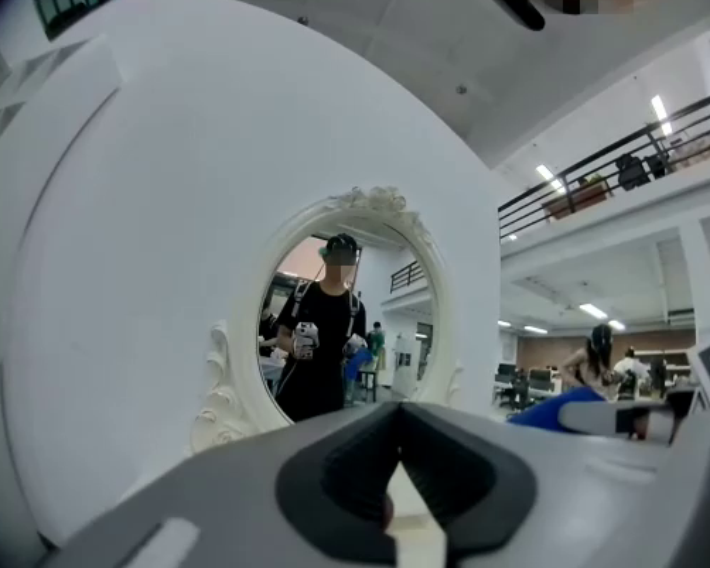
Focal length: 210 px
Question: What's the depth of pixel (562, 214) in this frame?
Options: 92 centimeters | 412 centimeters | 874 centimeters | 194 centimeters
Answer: 194 centimeters

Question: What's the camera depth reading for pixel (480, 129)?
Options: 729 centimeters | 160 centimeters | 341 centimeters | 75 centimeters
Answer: 341 centimeters

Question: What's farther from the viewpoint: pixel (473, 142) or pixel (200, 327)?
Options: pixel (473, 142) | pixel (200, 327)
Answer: pixel (473, 142)

